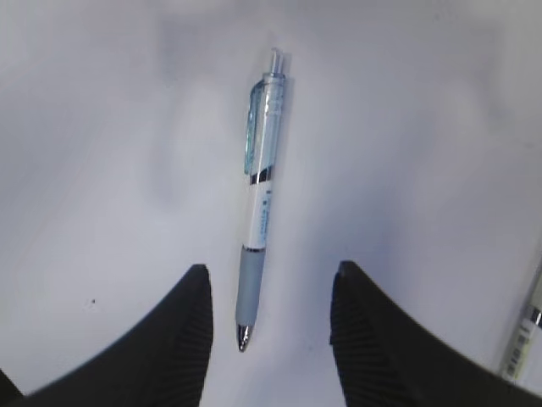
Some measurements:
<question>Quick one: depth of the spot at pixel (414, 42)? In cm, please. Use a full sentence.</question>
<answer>In this image, the depth of the spot at pixel (414, 42) is roughly 19.5 centimeters.</answer>
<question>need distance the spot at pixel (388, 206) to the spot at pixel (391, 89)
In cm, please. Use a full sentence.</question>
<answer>The spot at pixel (391, 89) lies at a distance from the spot at pixel (388, 206) of about 5.7 centimeters.</answer>
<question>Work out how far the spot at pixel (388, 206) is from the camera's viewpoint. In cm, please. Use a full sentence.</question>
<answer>The spot at pixel (388, 206) appears at a camera distance of 20.8 centimeters.</answer>
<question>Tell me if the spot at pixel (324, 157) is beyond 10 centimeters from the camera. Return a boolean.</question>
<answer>True</answer>
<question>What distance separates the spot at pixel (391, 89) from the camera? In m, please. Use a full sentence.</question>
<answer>The spot at pixel (391, 89) is at a depth of 0.199 meters.</answer>
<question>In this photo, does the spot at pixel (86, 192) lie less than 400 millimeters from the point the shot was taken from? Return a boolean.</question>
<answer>True</answer>
